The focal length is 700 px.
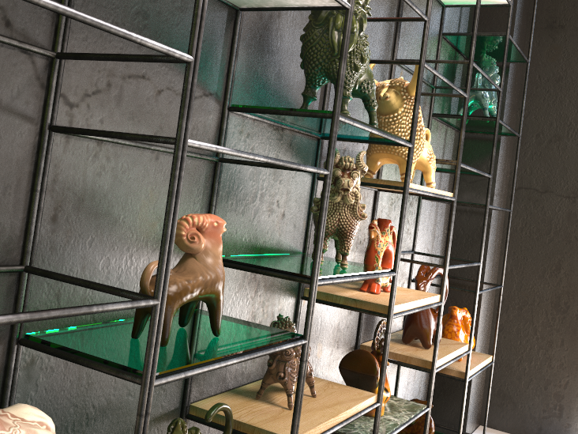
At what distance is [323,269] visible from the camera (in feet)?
5.25

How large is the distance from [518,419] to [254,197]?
7.68ft

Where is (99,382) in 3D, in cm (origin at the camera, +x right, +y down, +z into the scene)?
(-35, 30, 129)

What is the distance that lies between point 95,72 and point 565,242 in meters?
2.77

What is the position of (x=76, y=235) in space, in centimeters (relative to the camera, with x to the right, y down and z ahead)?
(-36, 3, 118)

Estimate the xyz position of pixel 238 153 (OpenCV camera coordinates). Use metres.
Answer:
(-0.08, -0.10, 1.09)

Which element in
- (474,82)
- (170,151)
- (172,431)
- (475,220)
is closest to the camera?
(172,431)

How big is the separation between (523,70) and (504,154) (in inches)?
18.5

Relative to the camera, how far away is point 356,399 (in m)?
1.78

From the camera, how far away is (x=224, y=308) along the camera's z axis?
1637mm

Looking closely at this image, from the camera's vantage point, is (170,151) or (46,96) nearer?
(46,96)

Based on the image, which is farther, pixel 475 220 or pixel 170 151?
pixel 475 220

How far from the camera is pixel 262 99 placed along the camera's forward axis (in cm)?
166

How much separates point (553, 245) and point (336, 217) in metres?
2.12

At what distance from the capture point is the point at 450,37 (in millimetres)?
2874

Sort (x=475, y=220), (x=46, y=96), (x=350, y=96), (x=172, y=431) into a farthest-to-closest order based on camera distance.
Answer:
(x=475, y=220) → (x=350, y=96) → (x=172, y=431) → (x=46, y=96)

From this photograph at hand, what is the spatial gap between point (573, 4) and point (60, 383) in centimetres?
309

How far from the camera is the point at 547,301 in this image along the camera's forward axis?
3403mm

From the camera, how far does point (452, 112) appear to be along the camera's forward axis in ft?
10.3

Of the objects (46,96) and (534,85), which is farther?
(534,85)

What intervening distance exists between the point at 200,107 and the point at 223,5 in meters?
0.23

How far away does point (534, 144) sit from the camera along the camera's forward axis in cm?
344

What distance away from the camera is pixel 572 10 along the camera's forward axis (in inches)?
133
